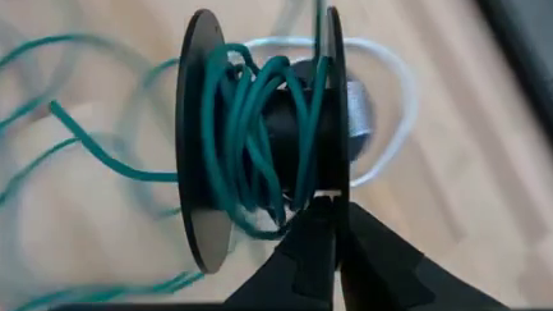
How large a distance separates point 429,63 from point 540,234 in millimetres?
173

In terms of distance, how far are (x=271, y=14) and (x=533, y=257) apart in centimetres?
28.4

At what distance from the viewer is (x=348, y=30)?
1.002 ft

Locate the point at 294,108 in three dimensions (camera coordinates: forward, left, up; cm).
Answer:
(11.5, -0.5, 1.3)

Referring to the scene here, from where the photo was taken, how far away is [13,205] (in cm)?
20.7

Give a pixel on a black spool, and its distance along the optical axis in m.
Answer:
(190,137), 0.106 m

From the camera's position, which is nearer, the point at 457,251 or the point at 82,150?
the point at 82,150

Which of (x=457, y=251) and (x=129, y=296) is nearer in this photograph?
(x=129, y=296)

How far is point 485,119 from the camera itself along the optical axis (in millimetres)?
340

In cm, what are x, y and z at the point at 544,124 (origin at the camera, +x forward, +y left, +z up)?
(36.0, -24.3, 2.8)

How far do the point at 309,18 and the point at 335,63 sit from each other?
0.203m

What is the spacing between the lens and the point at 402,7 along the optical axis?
0.332 meters

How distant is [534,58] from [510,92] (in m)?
0.037

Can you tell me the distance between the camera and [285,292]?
6.1 centimetres

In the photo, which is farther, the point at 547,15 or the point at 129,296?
the point at 547,15

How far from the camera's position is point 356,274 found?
8.1 cm

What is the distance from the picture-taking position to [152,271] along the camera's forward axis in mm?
224

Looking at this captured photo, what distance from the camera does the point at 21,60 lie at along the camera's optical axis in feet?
0.724
